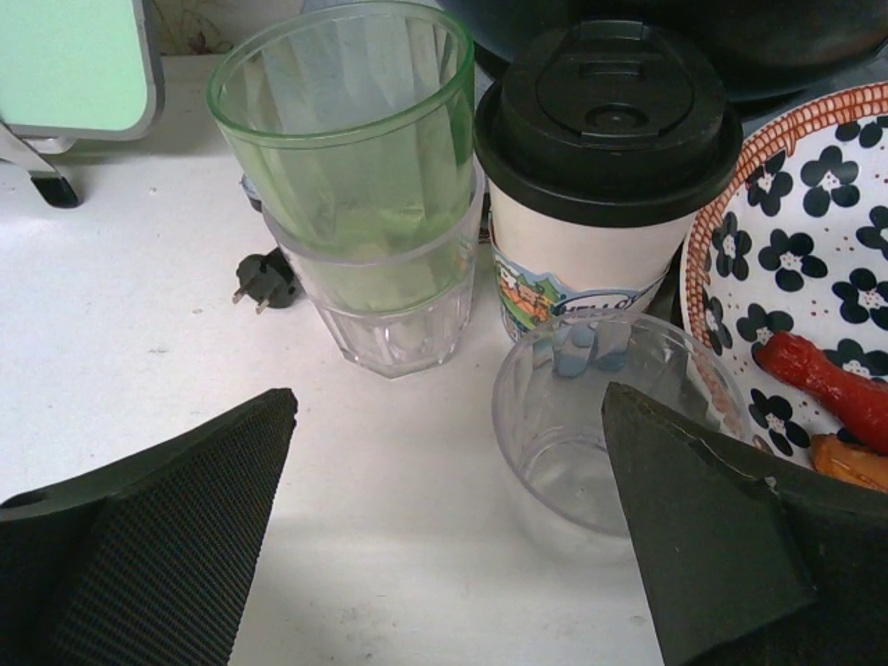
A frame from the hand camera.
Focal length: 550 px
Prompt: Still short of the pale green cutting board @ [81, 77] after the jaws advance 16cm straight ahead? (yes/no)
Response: yes

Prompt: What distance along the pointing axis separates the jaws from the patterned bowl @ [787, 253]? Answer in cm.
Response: 9cm

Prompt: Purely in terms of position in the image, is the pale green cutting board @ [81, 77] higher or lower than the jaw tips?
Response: higher

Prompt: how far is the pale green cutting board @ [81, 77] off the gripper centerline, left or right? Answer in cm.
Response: left by 19cm

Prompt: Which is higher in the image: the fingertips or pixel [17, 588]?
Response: the fingertips

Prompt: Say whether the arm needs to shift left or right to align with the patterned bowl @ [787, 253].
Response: right

